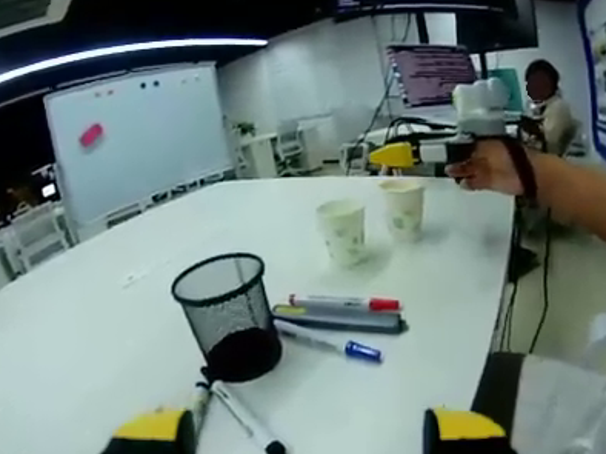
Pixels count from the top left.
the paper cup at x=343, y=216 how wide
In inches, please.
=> 2.3 inches
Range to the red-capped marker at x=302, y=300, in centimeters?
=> 37.8 centimeters
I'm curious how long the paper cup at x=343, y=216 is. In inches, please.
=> 3.8 inches
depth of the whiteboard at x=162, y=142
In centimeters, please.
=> 133.3 centimeters
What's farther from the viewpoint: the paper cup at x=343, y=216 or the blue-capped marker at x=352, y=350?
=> the paper cup
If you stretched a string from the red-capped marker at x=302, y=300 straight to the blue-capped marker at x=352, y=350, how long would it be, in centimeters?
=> 10.5 centimeters
